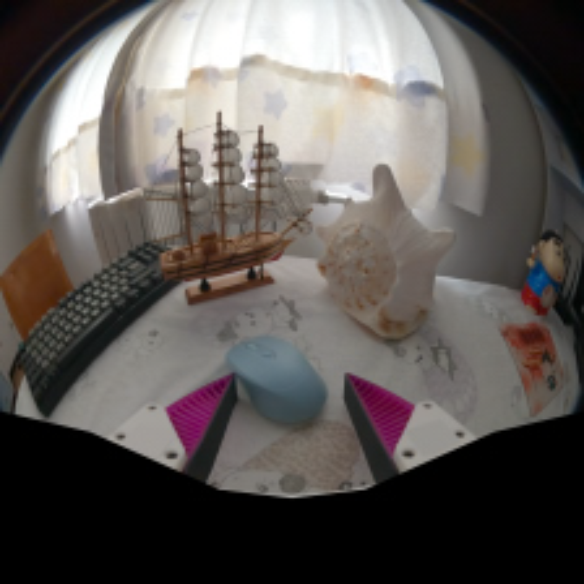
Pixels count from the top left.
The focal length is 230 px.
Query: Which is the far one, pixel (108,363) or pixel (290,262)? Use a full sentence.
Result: Of the pair pixel (108,363) and pixel (290,262), the one farther out is pixel (290,262).
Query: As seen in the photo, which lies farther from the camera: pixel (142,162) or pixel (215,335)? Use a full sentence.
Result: Of pixel (142,162) and pixel (215,335), the one sitting further away is pixel (142,162).
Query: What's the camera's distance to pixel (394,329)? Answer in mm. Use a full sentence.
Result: Pixel (394,329) lies at roughly 252 mm from the camera.
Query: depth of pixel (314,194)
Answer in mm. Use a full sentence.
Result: The camera is separated from pixel (314,194) by 507 mm.
